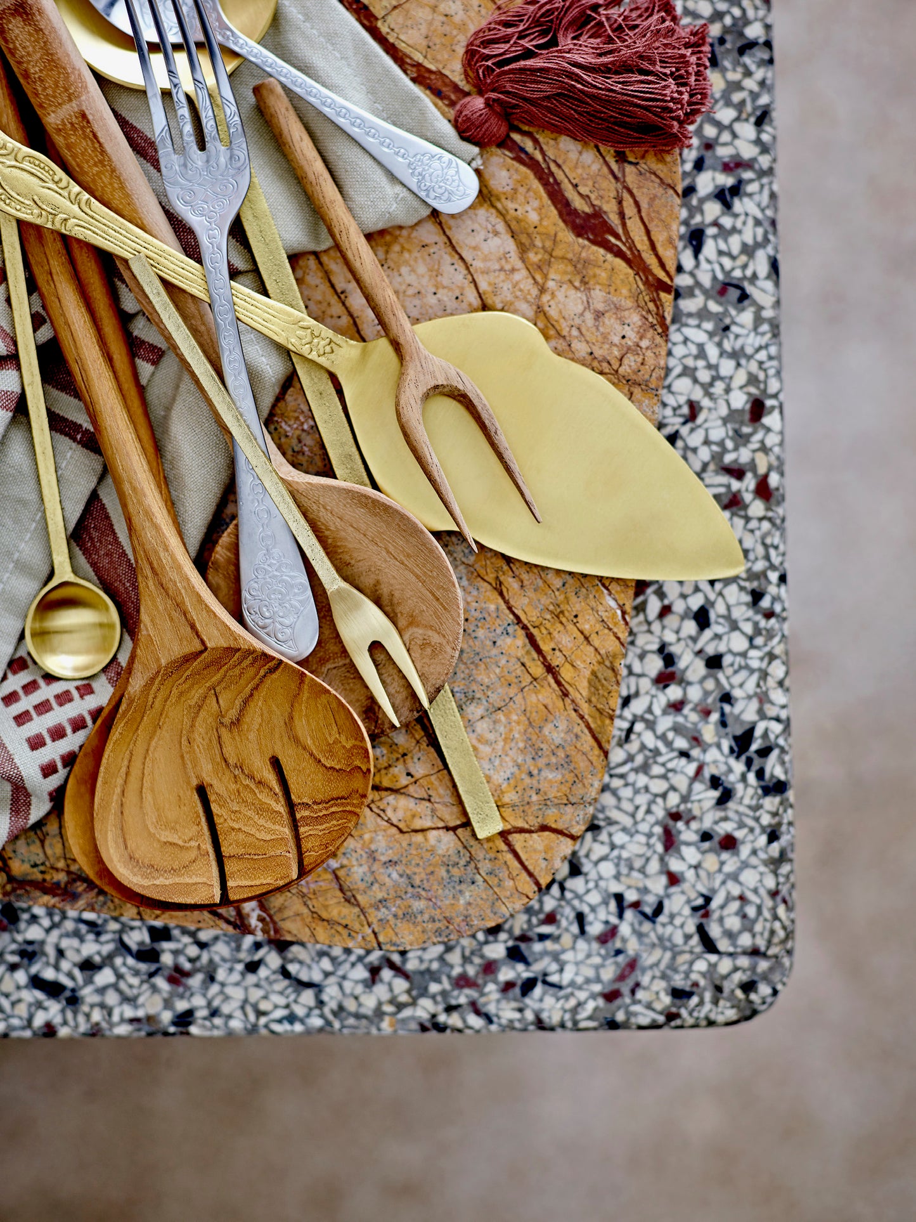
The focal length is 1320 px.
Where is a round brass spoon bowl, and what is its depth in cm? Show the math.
Position in the image: (72, 628)
Opposite edges: (66, 574), (78, 678)
Size in pixels = sqrt((78 - 66)^2 + (678 - 574)^2) = 105 px
Actual size: about 3.2 cm
Distance = focal length * actual size / size in pixels = 1320 * 3.2 / 105 = 40.2 cm
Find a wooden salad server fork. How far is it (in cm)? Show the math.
Position in the image: (204, 699)
Opposite edges: (48, 234), (263, 890)
Size in pixels = sqrt((263 - 48)^2 + (890 - 234)^2) = 690 px
Actual size: about 20.1 cm
Distance = focal length * actual size / size in pixels = 1320 * 20.1 / 690 = 38.5 cm
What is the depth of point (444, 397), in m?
0.40
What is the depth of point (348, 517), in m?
0.39
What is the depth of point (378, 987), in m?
0.41
